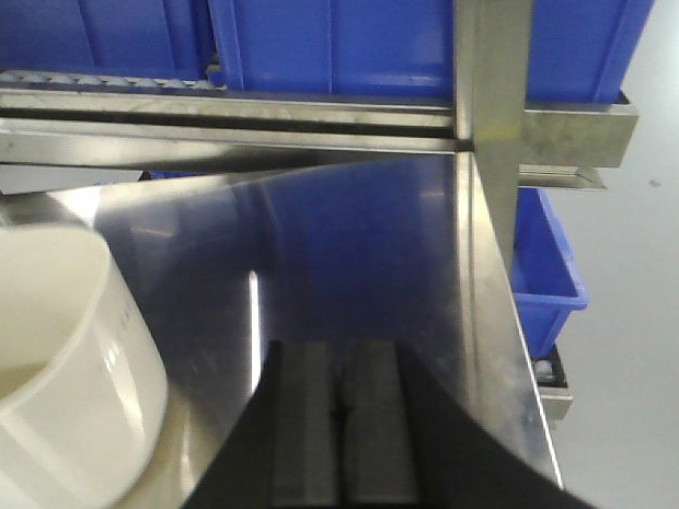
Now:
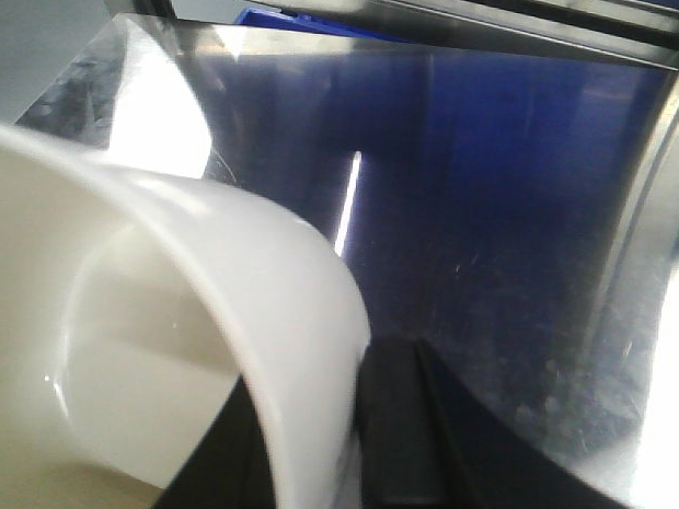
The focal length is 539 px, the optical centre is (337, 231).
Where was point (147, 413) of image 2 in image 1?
out of view
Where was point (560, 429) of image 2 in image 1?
hidden
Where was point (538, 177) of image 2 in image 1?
[353, 254]
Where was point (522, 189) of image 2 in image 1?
[341, 267]
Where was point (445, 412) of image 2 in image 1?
on the gripper
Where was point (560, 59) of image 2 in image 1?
[358, 161]
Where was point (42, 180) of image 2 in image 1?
out of view
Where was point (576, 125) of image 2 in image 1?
[378, 207]
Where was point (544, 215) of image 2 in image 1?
[362, 283]
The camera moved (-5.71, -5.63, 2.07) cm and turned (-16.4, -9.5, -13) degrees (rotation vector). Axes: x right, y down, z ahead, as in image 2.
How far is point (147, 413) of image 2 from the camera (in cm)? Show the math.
Match in image 1: out of view, so can't triangulate
Depth by eye: about 15.7 cm
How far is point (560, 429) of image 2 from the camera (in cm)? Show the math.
Match in image 1: hidden, so can't triangulate
Depth by eye: about 30.0 cm
